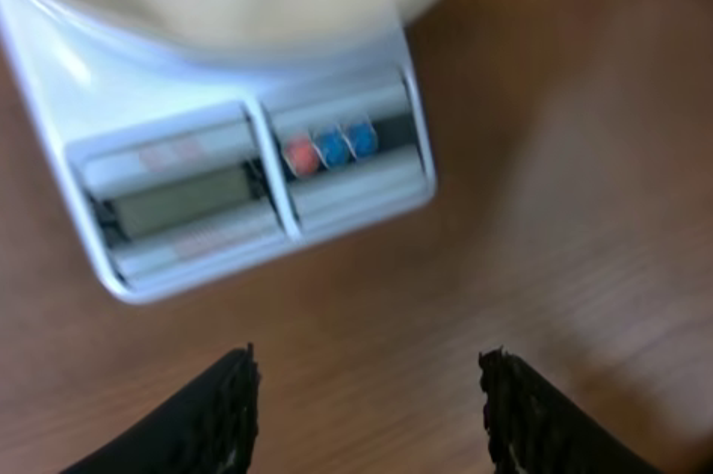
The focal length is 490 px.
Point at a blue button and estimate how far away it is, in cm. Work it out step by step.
Position in the image: (328, 141)
Endpoints: (325, 130), (339, 165)
Apparent span = sqrt((339 - 325)^2 + (165 - 130)^2) = 38 px
Actual span: about 1.7 cm
Depth = focal length * actual span / apparent span = 490 * 1.7 / 38 = 21.9 cm
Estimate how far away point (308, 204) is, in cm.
21.8
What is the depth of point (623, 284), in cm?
31.4
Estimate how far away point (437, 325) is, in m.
0.26
